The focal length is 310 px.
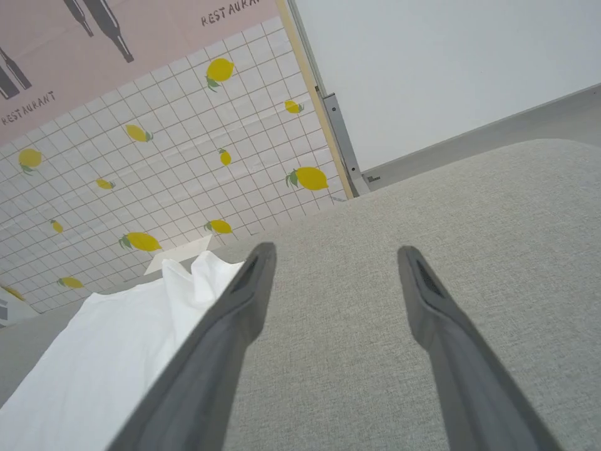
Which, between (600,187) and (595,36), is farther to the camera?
(595,36)

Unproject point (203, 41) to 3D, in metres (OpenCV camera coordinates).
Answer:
(-0.225, -0.428, 0.728)

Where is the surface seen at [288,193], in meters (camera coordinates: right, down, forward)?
(-0.034, -0.095, 0.943)

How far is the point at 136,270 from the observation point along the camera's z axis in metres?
1.092

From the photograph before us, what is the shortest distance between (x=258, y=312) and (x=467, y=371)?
5.5 centimetres

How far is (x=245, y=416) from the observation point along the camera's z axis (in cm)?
23.2

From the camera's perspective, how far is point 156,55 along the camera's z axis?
0.744 meters

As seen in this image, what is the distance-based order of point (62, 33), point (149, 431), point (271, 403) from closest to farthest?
point (149, 431), point (271, 403), point (62, 33)

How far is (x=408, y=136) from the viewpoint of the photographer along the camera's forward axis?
3.369 ft

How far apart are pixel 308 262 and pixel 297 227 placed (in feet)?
0.291

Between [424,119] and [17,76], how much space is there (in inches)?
44.13

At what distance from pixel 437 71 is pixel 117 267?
1226 mm

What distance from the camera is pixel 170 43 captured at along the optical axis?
28.77 inches

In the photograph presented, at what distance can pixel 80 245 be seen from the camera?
1.036 m

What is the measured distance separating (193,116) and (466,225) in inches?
29.13

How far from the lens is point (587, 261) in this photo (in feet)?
0.726

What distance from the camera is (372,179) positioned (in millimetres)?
1118

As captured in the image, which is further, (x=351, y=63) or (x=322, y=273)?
(x=351, y=63)

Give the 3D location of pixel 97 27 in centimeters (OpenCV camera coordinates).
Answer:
(-45.9, -44.9, 71.2)

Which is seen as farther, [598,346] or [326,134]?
[326,134]

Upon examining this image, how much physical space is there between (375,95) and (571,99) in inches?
27.26

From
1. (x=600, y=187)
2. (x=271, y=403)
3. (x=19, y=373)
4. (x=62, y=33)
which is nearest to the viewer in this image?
(x=271, y=403)

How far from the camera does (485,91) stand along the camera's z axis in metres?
0.947
